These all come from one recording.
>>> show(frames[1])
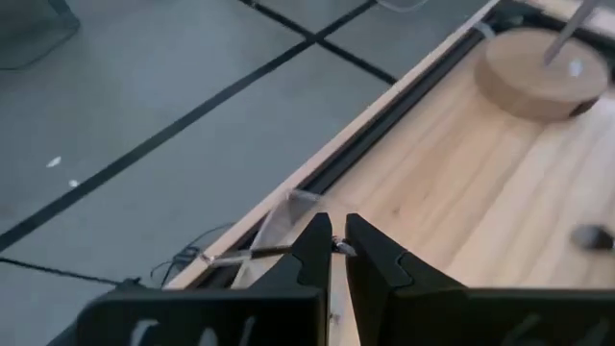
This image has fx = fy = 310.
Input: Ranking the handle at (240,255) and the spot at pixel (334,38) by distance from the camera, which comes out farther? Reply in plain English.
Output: That's the spot at pixel (334,38).
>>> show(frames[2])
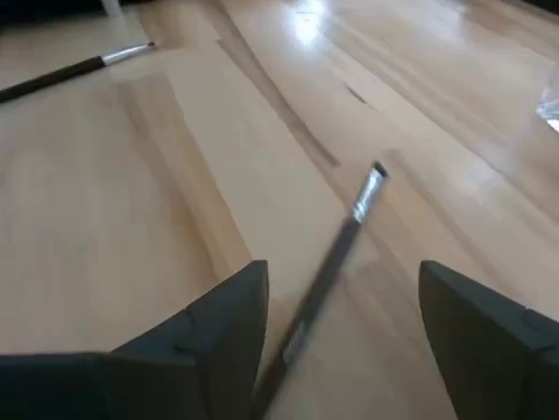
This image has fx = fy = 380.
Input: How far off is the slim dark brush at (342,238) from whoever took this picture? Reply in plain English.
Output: Its depth is about 0.5ft.
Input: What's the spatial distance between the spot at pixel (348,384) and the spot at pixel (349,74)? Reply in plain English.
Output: It's about 0.6ft.
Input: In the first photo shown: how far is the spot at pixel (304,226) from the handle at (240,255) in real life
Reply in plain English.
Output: ~0.2ft
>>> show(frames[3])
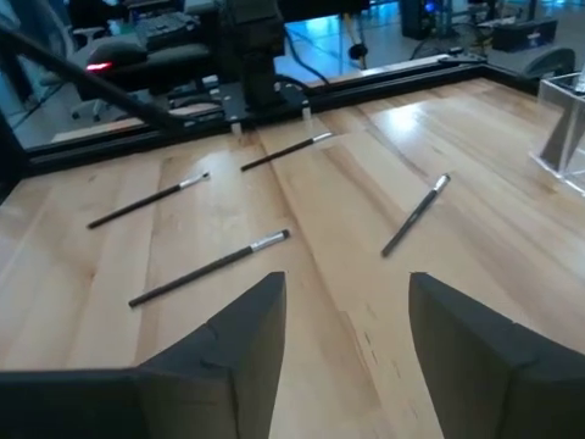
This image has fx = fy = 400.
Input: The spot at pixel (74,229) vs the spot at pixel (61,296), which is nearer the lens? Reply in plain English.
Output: Closer: the spot at pixel (61,296)
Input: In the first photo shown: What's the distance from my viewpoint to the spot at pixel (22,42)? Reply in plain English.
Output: Its depth is about 6.0ft.
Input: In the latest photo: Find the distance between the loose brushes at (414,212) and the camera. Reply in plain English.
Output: It's about 1.1ft away.
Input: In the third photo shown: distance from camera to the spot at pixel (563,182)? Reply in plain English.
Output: The spot at pixel (563,182) sits about 1.2ft away.
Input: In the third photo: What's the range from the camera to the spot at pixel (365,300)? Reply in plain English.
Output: 0.9ft.
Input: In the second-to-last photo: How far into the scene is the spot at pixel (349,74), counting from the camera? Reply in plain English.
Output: 0.7ft or so.
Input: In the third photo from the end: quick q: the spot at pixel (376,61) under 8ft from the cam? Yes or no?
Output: yes
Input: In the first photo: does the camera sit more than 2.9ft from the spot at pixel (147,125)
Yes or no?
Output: yes
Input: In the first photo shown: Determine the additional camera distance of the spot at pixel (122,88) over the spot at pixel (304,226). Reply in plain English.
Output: Estimated 4.4ft.
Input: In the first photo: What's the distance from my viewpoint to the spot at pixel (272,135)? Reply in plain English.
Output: I'd estimate 4.8ft.
